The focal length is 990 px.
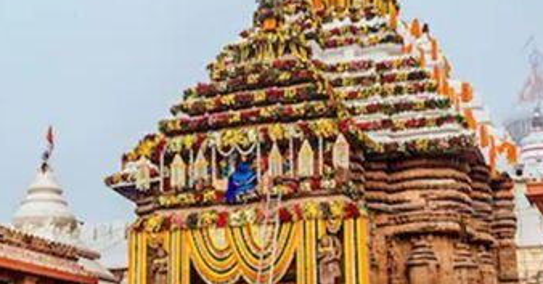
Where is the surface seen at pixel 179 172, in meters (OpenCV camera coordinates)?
(-2.04, 0.67, 21.83)

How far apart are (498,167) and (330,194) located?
7.55 metres

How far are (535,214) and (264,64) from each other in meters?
12.3

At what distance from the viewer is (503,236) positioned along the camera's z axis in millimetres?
24400

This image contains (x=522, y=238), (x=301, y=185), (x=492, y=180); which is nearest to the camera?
(x=301, y=185)

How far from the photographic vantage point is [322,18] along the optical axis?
27618mm

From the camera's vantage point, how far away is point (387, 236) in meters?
22.1

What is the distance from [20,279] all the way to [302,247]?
6.26 metres

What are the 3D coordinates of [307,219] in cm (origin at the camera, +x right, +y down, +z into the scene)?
(72, 155, 2005)

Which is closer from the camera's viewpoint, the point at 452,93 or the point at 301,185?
the point at 301,185

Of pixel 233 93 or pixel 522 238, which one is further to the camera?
pixel 522 238

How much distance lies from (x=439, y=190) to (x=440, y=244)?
4.03 ft

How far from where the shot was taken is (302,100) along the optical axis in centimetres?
2170

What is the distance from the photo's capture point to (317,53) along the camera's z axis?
25986 mm

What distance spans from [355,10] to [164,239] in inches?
367

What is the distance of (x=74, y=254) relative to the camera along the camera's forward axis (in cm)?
2344

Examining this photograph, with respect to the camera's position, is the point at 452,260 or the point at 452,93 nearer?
the point at 452,260

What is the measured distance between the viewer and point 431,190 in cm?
2220

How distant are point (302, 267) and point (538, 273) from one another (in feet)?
35.7

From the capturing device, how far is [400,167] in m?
22.7

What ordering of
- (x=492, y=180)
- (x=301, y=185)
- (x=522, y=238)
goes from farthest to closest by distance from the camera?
(x=522, y=238), (x=492, y=180), (x=301, y=185)

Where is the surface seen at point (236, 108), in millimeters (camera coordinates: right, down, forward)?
(-777, -755, 22216)

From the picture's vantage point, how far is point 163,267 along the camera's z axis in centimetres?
2104
